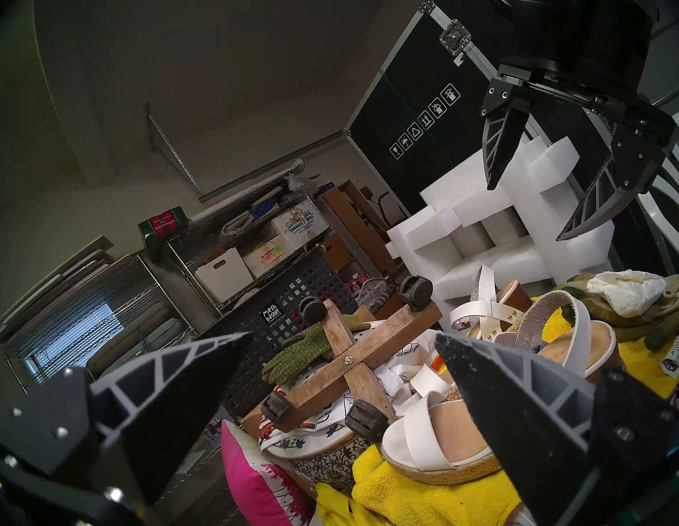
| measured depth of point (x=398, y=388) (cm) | 40.0 |
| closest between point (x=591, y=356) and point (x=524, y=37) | point (x=524, y=37) |
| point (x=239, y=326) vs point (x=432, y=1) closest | point (x=239, y=326) |
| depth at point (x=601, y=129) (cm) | 76.6 |
